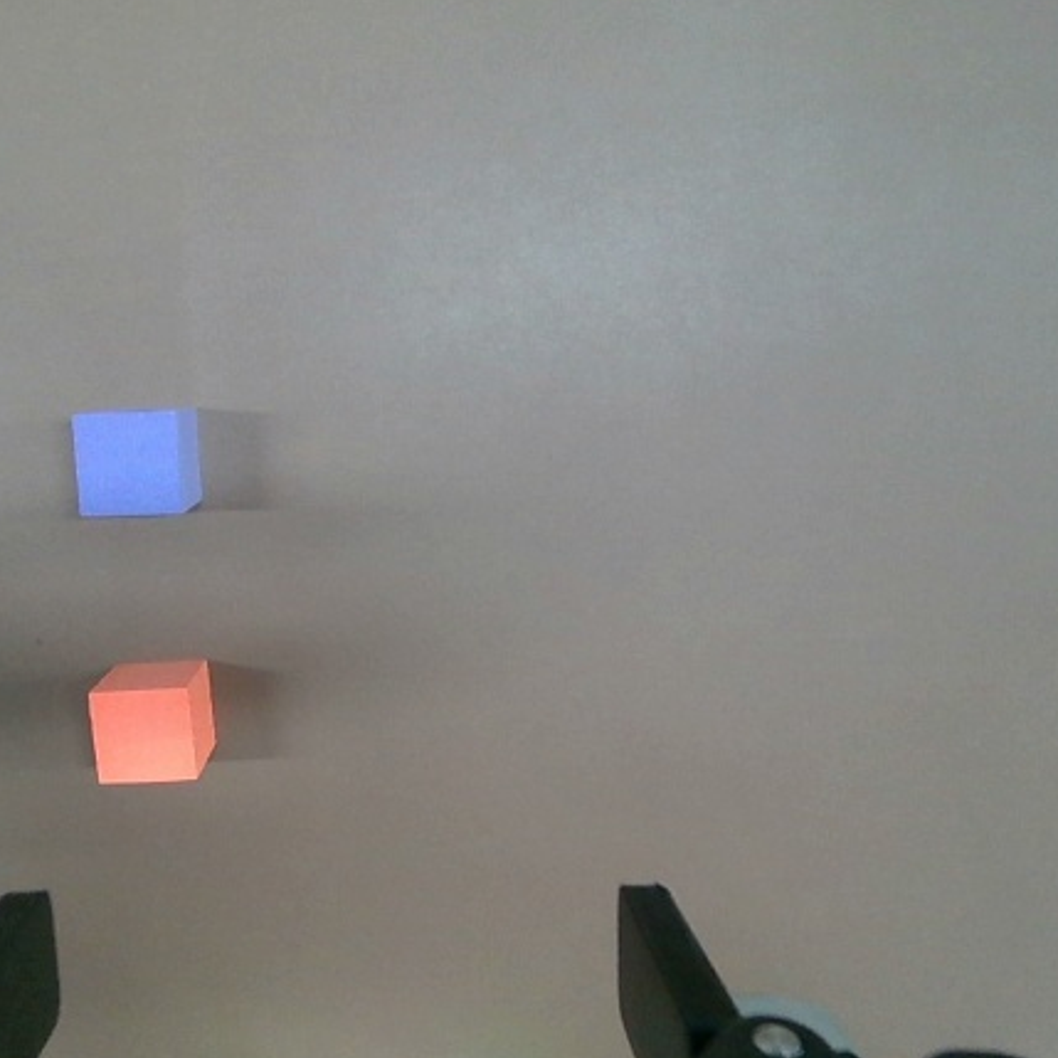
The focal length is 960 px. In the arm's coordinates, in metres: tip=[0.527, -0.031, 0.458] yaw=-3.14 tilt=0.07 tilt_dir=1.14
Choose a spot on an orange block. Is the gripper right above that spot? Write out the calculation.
Orange block: pixel (151, 721)
Going straight down, the gripper lands at: (398, 520)
Gap right in the picture ~ -0.150 m
Gap up in the picture ~ -0.114 m
Picture right, in the arm's axes = (cos(yaw), sin(yaw)) = (cos(-3.14), sin(-3.14)) = (-1.000, -0.002)
Picture up, in the arm's axes = (-sin(yaw), cos(yaw)) = (0.002, -1.000)
Move = gap right * picture right + gap up * picture up = -0.150 * (-1.000, -0.002) + (-0.114) * (0.002, -1.000) = (0.150, 0.114) m
Goal = tip + move = (0.527, -0.031) + (0.150, 0.114) = (0.677, 0.083) m
Length of the move = sqrt(0.150**2 + 0.114**2) = 0.188 m
Lined up (within 0.02 m)? 0.188 >= 0.02, so no
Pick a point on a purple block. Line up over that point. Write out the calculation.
Purple block: pixel (136, 459)
Going straight down, the gripper lands at: (398, 520)
Gap right in the picture ~ -0.149 m
Gap up in the picture ~ 0.045 m
Picture right, in the arm's axes = (cos(yaw), sin(yaw)) = (cos(-3.14), sin(-3.14)) = (-1.000, -0.002)
Picture up, in the arm's axes = (-sin(yaw), cos(yaw)) = (0.002, -1.000)
Move = gap right * picture right + gap up * picture up = -0.149 * (-1.000, -0.002) + 0.045 * (0.002, -1.000) = (0.149, -0.045) m
Goal = tip + move = (0.527, -0.031) + (0.149, -0.045) = (0.676, -0.076) m
Length of the move = sqrt(0.149**2 + (-0.045)**2) = 0.156 m
Already lined up (within 0.02 m)? 0.156 >= 0.02, so no
